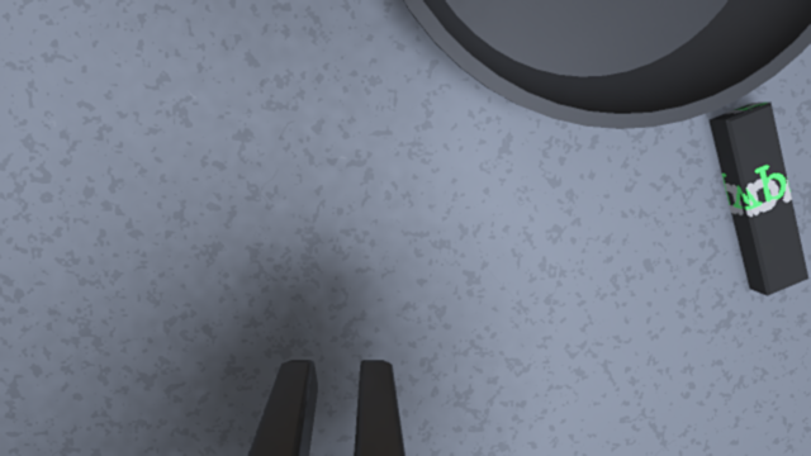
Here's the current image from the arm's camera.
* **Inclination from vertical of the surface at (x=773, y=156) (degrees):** 89
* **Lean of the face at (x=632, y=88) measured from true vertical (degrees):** 30
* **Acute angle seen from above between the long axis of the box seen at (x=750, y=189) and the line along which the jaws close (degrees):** 69
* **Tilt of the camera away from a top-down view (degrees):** 13
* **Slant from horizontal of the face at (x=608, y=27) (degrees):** 0
